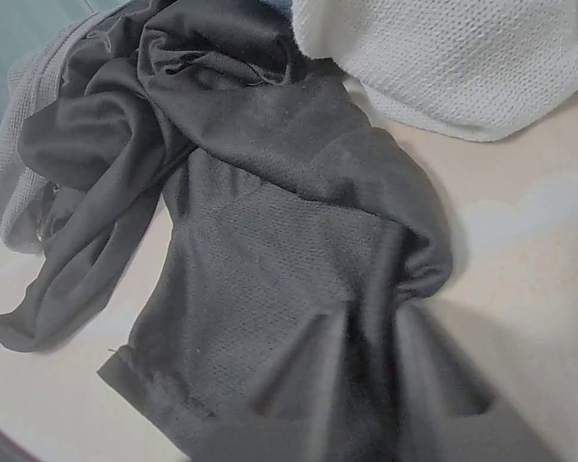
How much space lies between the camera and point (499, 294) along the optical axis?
75 millimetres

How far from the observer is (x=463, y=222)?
0.296 feet

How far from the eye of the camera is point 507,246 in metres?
0.079

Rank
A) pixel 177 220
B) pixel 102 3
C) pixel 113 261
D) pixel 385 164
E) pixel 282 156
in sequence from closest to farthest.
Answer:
pixel 385 164 < pixel 282 156 < pixel 177 220 < pixel 113 261 < pixel 102 3

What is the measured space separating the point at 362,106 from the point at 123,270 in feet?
0.541

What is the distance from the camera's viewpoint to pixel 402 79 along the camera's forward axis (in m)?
0.096

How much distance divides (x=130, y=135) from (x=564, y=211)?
0.690 feet

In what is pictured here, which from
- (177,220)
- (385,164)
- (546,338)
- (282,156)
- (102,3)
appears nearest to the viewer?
(546,338)

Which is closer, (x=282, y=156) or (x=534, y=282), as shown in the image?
(x=534, y=282)

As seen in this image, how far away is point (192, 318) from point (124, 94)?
0.143 m

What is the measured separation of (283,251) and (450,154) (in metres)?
0.071

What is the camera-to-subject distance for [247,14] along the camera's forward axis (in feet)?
0.442

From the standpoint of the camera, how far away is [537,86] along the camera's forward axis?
7.3 cm

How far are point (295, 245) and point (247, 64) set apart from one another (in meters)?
0.113

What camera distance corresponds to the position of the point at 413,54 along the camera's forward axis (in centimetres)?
8.6

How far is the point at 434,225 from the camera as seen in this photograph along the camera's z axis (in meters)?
0.082

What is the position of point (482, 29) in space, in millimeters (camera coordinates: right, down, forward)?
(58, -60, 68)

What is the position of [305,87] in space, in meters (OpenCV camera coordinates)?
(0.006, -0.064, 0.130)

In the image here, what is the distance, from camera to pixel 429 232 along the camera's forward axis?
0.081 meters

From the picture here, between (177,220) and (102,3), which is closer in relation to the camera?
(177,220)

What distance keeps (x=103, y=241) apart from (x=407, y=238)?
0.172 m

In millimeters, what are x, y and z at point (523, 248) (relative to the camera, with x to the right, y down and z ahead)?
(67, 9, 75)

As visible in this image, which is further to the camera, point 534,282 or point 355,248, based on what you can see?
point 355,248
